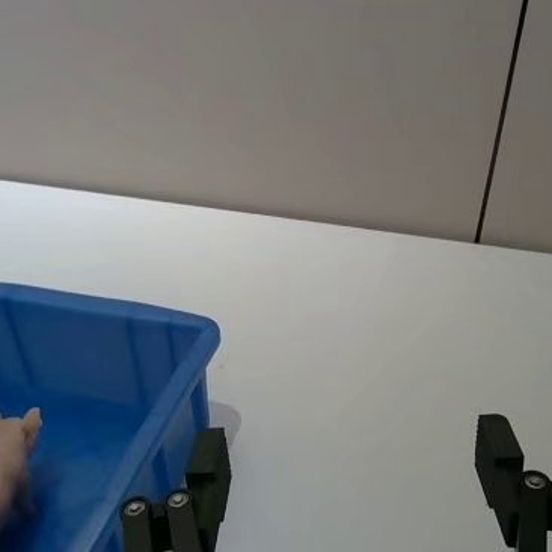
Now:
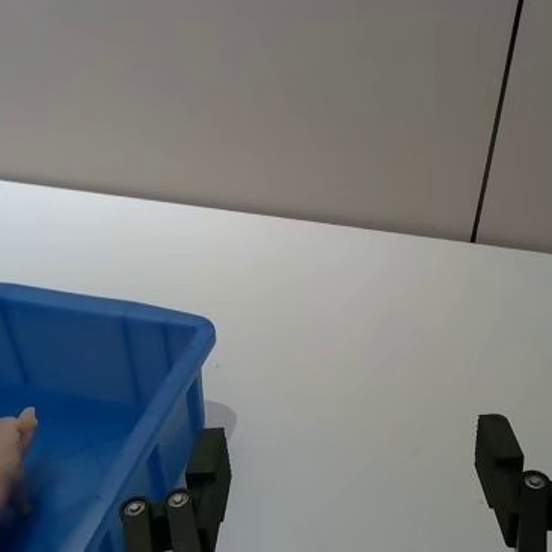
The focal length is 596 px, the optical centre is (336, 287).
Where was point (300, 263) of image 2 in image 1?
[304, 263]
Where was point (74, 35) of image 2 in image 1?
[78, 35]
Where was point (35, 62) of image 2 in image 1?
[39, 62]
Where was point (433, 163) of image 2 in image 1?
[437, 163]
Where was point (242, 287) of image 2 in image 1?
[245, 287]
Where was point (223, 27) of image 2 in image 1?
[227, 28]
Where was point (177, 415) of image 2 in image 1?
[181, 416]
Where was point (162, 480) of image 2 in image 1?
[166, 481]
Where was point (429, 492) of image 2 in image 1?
[433, 493]
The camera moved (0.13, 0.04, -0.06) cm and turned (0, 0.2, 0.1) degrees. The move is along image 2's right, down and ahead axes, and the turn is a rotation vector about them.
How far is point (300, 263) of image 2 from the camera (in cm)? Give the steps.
Match in image 1: (304, 263)
Lens distortion: small
Corrected for the turn = (304, 263) rotated by (0, -0.2, -0.1) degrees = (302, 263)
Shift in x = 302 - 300 = 2 px, too small to triangulate
Depth by eye: about 49.9 cm
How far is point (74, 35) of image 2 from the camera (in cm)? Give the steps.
Match in image 1: (78, 35)
Lens distortion: small
Corrected for the turn = (78, 35) rotated by (0, -0.2, -0.1) degrees = (75, 35)
Shift in x = 75 - 74 = 1 px, too small to triangulate
Depth by eye: about 51.1 cm
